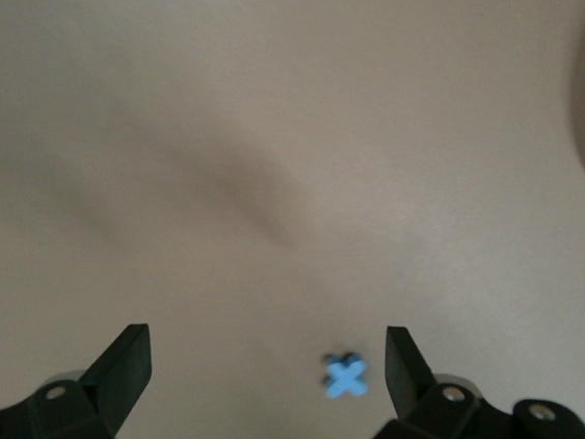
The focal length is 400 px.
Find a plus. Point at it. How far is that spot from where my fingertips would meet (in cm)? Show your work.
Where the fingertips would meet: pixel (267, 349), depth ~ 16.4 cm
Plus: pixel (347, 376), depth ~ 24.5 cm
Forward = object depth - fingertip depth = 24.5 - 16.4 = 8.1 cm
Right of the fingertips ~ 4.3 cm
Down from the fingertips ~ 4.7 cm
Distance = sqrt(forward**2 + right**2 + down**2) = sqrt(8.1**2 + 4.3**2 + 4.7**2) = 10.3 cm
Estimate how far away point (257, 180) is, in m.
0.226
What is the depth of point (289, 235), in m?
0.233
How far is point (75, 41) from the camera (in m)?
0.206
